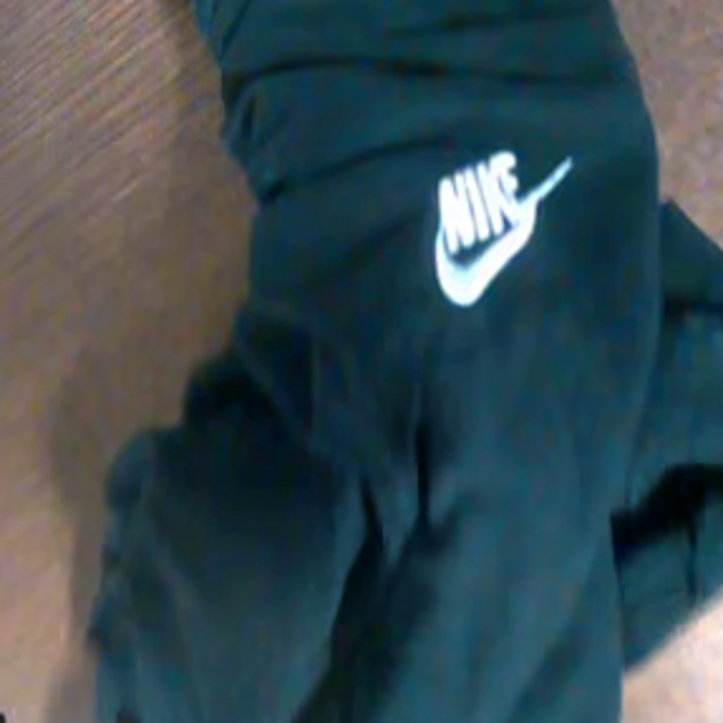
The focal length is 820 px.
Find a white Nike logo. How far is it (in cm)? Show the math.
Location: (479, 205)
Opposite edges: (439, 189), (529, 241)
Apparent size = √((529 − 439)² + (241 − 189)²) = 104 px
Physical size ≈ 2.1 cm
Depth = focal length × physical size ÷ apparent size = 820 × 2.1 ÷ 104 = 16.6 cm
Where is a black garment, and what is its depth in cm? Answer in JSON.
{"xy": [474, 472], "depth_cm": 16.6}
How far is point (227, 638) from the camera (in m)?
0.167
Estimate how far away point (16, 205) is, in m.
0.245
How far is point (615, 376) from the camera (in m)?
0.174
